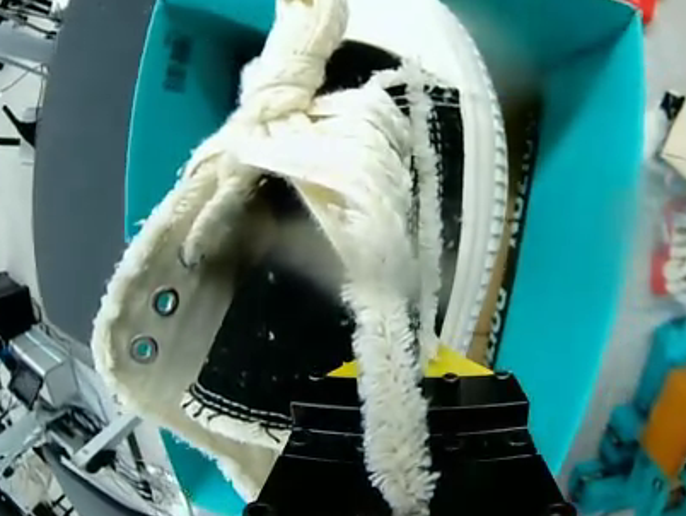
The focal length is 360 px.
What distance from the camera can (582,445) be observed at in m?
1.042

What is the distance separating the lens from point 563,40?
0.164 metres

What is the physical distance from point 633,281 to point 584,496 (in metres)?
0.821

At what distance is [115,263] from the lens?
1.313 feet

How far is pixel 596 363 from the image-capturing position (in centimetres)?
15.6

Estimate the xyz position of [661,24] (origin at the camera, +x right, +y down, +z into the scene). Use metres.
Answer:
(1.097, -0.811, 0.690)

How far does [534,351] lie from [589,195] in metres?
0.118

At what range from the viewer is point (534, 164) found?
0.249 metres

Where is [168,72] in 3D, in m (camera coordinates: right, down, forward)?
(-0.122, -0.114, 0.196)

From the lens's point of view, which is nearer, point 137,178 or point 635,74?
point 635,74

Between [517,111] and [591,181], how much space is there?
0.396 feet

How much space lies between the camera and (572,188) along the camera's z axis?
0.193m

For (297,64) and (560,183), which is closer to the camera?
(297,64)

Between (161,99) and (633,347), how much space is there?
1.396 m

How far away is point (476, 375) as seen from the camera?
88 mm

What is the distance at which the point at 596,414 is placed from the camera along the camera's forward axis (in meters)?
1.014

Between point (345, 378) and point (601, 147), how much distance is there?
7.33 inches

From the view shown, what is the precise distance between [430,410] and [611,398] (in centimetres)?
139.9

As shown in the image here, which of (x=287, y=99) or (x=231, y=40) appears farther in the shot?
(x=231, y=40)

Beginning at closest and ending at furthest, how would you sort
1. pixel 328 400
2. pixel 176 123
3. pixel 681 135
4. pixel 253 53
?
pixel 328 400 < pixel 176 123 < pixel 253 53 < pixel 681 135

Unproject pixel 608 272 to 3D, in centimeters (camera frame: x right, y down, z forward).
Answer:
(13.8, 1.2, 15.3)

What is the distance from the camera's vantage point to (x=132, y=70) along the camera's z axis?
13.38 inches

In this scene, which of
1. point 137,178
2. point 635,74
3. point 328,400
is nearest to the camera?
point 328,400
